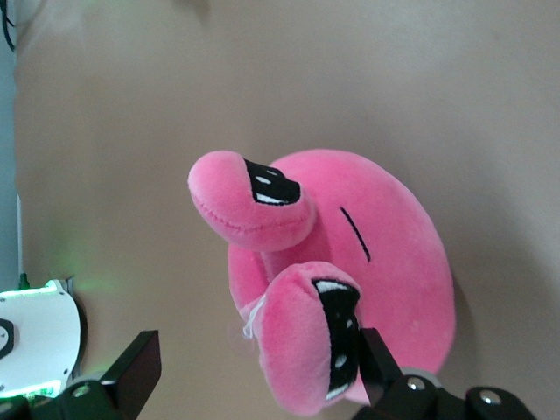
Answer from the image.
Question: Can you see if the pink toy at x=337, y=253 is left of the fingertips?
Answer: No

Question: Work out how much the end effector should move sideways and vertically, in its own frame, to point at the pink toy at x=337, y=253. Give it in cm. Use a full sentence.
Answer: The sideways and vertical offset from the gripper's axis to the pink toy at x=337, y=253 is 4.0 centimeters right and 3.6 centimeters up.

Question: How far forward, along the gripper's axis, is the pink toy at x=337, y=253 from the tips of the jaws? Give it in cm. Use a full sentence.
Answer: In the gripper's forward direction, the gap from the tips to the pink toy at x=337, y=253 measures 1.6 centimeters.

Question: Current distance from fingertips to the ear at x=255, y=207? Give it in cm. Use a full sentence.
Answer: The Euclidean distance from the gripper fingertips to the ear at x=255, y=207 is 6.3 centimeters.

